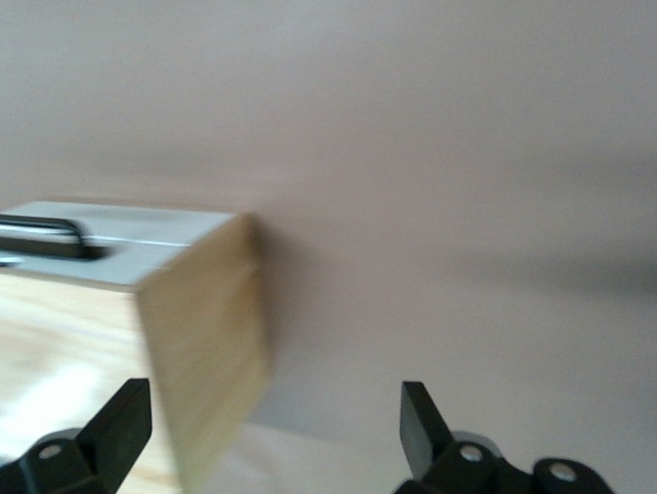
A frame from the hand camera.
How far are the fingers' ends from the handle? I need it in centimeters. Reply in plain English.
37.7 centimetres from the fingertips.
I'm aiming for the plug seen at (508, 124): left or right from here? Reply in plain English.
I can't see the plug here.
